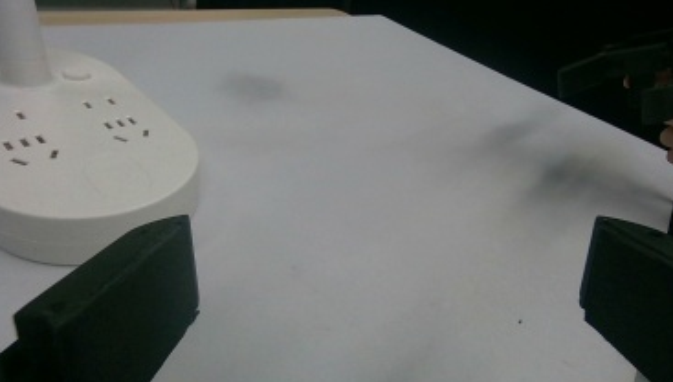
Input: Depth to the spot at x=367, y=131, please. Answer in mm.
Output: ~350 mm.
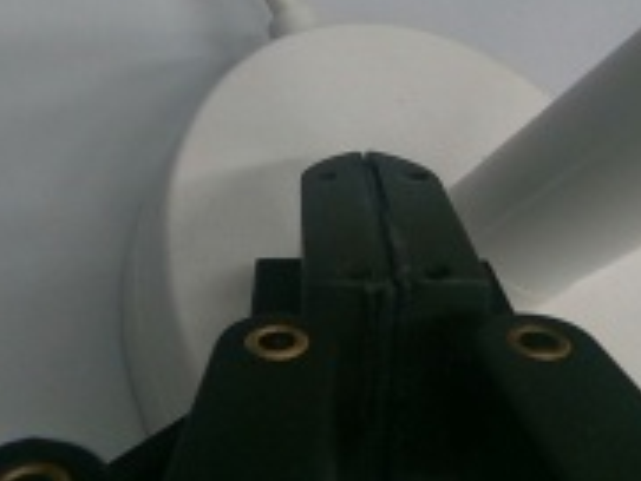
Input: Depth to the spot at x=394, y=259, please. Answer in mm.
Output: ~80 mm.
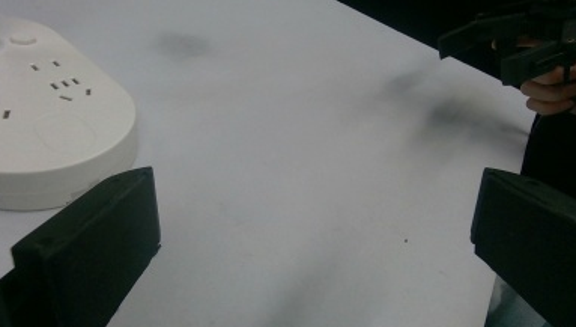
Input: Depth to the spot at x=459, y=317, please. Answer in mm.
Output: ~197 mm.
